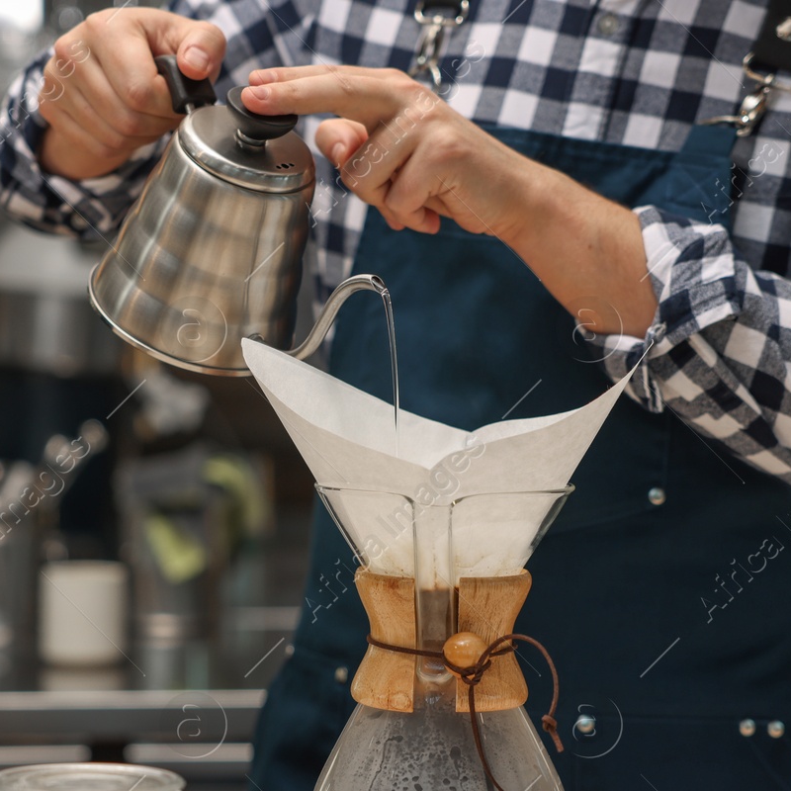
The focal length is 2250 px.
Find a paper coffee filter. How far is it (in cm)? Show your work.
Position in the image: (427, 467)
Edges: (243, 359), (554, 501)
Span in the image = √((554 − 243)² + (501 − 359)²) = 342 px
Actual span ≈ 17.1 cm
Depth = focal length × actual span / span in the image = 2250 × 17.1 / 342 = 112.5 cm
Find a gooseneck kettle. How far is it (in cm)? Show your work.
Position in the image: (217, 239)
Edges: (194, 369), (238, 90)
Span in the image = √((238 − 194)² + (369 − 90)²) = 282 px
Actual span ≈ 15.8 cm
Depth = focal length × actual span / span in the image = 2250 × 15.8 / 282 = 126.1 cm
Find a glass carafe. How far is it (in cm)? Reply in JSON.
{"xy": [430, 722], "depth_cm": 112.6}
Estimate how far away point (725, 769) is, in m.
1.451
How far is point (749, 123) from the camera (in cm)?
143.2
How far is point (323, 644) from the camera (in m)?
1.526
